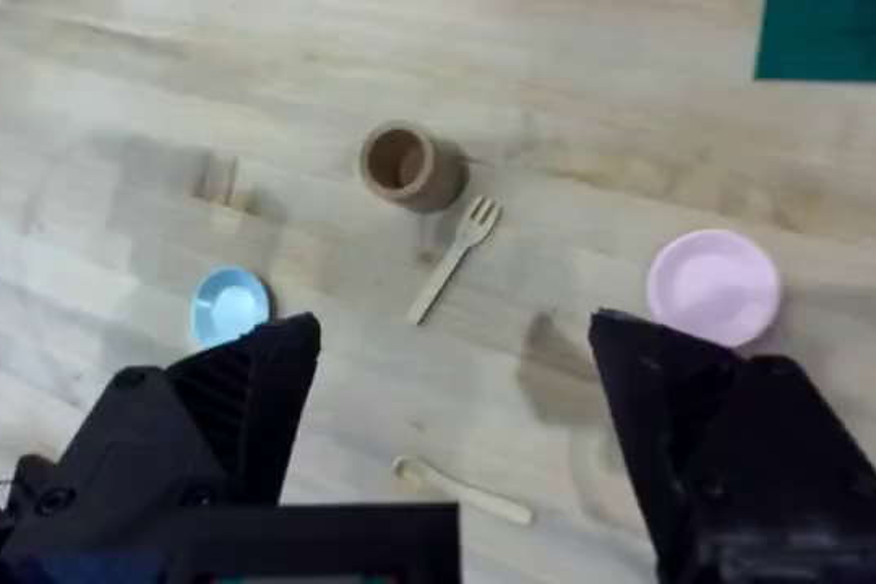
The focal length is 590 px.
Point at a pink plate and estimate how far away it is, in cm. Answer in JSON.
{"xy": [712, 284], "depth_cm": 39.4}
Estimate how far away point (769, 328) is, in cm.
38.6
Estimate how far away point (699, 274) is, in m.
0.397
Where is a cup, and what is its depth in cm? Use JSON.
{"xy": [403, 166], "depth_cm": 46.8}
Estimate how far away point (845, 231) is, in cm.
37.5
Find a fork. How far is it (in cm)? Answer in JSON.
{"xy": [455, 258], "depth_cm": 45.8}
